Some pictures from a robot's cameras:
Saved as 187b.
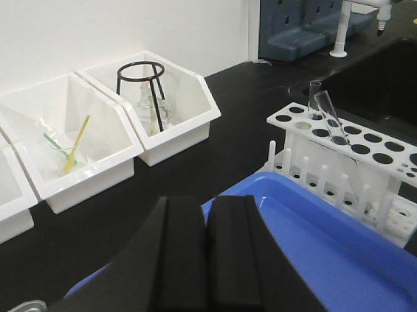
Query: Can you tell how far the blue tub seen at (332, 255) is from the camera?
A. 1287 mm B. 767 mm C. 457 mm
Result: C. 457 mm
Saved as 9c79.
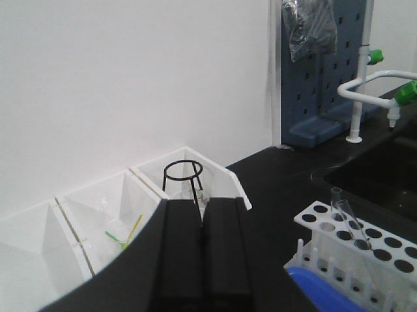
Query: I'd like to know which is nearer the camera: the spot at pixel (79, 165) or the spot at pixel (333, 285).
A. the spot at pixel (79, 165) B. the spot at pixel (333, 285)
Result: B. the spot at pixel (333, 285)
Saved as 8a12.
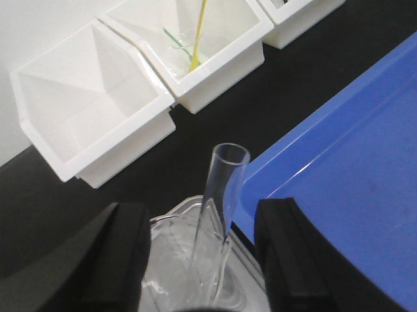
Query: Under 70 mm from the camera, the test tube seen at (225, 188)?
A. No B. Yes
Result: A. No
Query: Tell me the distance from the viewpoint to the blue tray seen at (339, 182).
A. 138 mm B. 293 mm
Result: B. 293 mm
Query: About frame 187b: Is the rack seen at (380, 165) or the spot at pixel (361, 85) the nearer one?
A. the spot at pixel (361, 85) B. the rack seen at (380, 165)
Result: B. the rack seen at (380, 165)
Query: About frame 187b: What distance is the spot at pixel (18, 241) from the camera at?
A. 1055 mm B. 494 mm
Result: B. 494 mm
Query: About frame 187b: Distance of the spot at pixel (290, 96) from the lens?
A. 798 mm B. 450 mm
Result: A. 798 mm
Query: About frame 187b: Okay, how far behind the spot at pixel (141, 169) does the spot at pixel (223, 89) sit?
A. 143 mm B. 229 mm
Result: B. 229 mm
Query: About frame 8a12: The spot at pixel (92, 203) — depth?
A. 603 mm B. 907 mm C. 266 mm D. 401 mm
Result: D. 401 mm
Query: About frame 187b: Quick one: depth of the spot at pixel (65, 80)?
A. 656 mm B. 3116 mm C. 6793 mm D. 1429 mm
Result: A. 656 mm
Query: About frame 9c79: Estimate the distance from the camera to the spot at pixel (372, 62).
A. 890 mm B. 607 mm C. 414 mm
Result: A. 890 mm
